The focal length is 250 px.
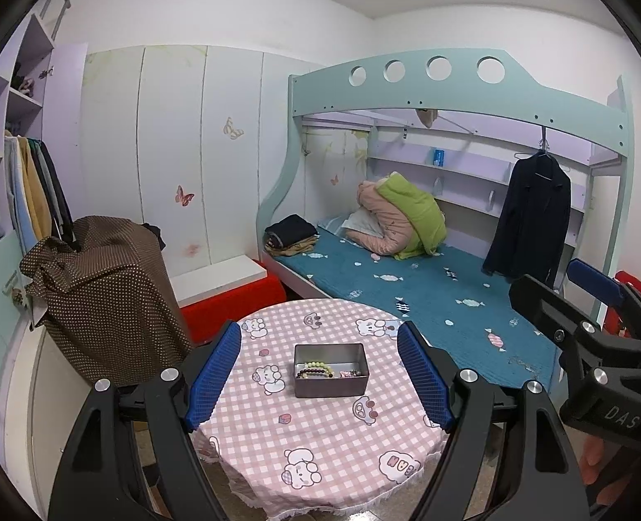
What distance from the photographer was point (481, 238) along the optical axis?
1.673 metres

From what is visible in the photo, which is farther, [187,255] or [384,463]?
[187,255]

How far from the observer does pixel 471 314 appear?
110.6 cm

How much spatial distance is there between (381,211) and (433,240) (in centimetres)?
42.0

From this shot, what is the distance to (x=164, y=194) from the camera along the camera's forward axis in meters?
1.244

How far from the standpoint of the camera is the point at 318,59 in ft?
4.968

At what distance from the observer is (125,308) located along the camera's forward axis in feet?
2.070

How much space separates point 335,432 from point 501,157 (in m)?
1.919

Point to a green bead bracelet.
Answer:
[320, 366]

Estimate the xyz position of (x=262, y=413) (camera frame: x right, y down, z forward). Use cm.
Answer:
(-11.1, 29.5, 41.6)

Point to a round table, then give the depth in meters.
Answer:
[319, 459], 0.335 meters

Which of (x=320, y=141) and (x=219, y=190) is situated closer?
(x=219, y=190)

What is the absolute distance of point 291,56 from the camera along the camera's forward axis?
137.5 centimetres

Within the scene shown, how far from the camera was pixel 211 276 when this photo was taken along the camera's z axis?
1.467m

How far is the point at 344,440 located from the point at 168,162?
4.960 feet

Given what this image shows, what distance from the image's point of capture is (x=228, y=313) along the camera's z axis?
140.0 cm

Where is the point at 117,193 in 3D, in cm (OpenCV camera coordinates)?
(-112.7, -36.8, 103.5)

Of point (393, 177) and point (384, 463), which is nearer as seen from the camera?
point (384, 463)

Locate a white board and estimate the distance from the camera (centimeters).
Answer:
(219,279), 144.8 centimeters

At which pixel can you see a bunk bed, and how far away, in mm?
(434,289), 1326 mm

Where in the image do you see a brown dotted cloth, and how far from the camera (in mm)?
(108, 297), 590 mm

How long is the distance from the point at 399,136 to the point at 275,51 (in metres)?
1.258
